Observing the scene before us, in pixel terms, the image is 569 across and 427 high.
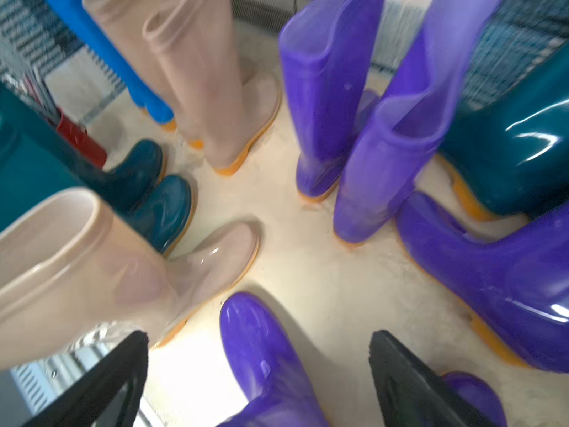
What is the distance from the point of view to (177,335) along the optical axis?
36.5cm

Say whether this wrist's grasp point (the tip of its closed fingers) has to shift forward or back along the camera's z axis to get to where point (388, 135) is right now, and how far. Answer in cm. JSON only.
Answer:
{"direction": "forward", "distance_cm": 6.2}

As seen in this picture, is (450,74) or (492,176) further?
(492,176)

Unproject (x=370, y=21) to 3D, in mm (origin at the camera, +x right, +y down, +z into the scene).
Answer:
(82, -174, 242)

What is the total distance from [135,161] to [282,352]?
39.9 centimetres

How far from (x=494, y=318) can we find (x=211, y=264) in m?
0.368

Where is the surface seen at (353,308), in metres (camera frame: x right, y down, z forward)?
(0.101, 0.132, 0.372)

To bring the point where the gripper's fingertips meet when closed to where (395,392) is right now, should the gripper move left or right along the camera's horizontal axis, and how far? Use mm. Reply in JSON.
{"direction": "right", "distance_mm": 47}

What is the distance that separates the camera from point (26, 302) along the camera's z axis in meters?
0.141

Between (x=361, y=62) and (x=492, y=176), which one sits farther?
(x=492, y=176)

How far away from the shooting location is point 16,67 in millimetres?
436

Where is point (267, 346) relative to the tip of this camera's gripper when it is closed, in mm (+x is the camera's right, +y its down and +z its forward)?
(-12, 102, 201)

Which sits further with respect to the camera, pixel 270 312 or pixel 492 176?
pixel 492 176

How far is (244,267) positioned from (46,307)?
24.9 cm

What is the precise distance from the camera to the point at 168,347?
0.360 metres

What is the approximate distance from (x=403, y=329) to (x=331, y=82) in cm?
32.1

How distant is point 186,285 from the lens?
31.7 centimetres

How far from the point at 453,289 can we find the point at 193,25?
445 millimetres

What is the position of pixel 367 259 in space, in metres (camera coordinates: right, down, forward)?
(0.129, 0.069, 0.399)

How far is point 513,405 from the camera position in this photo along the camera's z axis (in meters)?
0.326

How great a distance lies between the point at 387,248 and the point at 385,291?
0.064 m

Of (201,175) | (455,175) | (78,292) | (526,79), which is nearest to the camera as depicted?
(78,292)

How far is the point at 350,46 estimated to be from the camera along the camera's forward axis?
22.8 centimetres

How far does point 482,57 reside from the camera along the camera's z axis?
1.553 ft

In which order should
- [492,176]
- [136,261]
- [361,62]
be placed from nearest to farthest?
1. [136,261]
2. [361,62]
3. [492,176]

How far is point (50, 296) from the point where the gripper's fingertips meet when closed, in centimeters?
16.3

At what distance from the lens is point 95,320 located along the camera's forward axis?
196 millimetres
